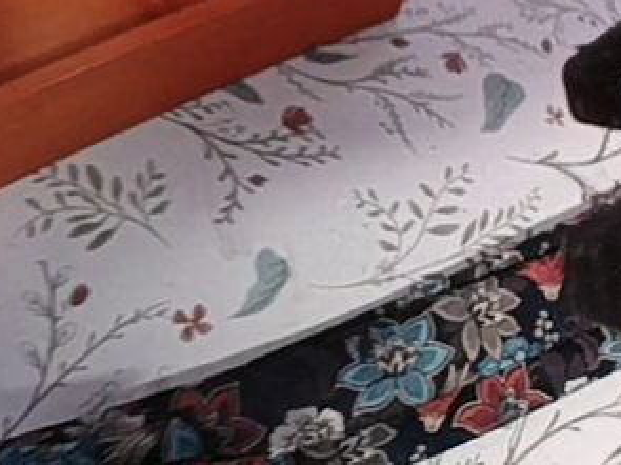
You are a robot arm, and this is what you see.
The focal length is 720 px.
Question: How far off is pixel (87,177) from whoever took this picture (metres)? Answer in a sentence.
Answer: The z-distance from the camera to pixel (87,177) is 0.244 m.

Question: between pixel (514,36) and pixel (611,285) which is further from camera
Answer in a sentence.
Answer: Comparing how far pixel (514,36) and pixel (611,285) are from the camera, the farther is pixel (514,36).

Question: Is distance camera to pixel (142,396) smaller than 0.17 m? True or false?
Answer: False.

Question: depth of pixel (34,268)
Measure in metres. Answer in a sentence.
Answer: The distance from the camera to pixel (34,268) comes out to 0.228 m.

